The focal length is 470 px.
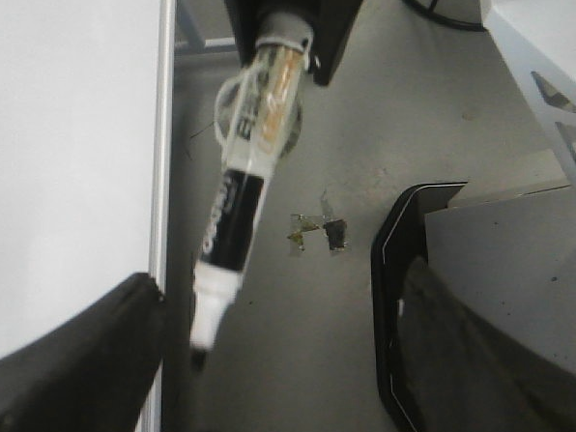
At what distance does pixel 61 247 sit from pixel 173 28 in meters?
0.245

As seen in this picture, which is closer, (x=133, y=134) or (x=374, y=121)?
(x=133, y=134)

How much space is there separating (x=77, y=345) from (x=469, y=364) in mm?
68

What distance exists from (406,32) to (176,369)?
3.140 feet

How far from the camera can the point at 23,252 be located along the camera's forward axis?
0.328m

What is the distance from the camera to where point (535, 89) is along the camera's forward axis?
0.415 metres

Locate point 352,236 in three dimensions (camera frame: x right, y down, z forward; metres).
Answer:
(0.144, 0.045, 1.065)

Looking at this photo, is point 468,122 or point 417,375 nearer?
point 417,375

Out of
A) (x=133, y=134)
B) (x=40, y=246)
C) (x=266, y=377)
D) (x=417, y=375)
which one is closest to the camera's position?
(x=417, y=375)

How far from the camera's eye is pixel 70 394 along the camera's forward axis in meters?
0.076

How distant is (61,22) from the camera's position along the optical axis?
1.217 feet

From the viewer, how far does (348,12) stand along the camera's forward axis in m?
0.132

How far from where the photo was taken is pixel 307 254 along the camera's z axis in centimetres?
106.8

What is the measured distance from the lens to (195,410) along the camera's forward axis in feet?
3.389

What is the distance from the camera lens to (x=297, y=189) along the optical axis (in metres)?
1.101

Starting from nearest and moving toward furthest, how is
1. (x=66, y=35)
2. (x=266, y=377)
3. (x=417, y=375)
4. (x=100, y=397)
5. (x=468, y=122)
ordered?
(x=100, y=397)
(x=417, y=375)
(x=66, y=35)
(x=266, y=377)
(x=468, y=122)

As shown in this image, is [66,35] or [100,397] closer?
[100,397]

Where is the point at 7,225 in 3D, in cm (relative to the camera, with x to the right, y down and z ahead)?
(-18.9, 0.6, 32.1)

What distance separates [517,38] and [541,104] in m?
0.086

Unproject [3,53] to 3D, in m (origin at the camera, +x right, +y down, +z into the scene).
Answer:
(-0.201, -0.115, 0.332)

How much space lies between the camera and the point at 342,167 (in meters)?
1.101

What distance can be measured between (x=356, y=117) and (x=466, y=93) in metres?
0.260

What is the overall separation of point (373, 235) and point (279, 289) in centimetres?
24.1
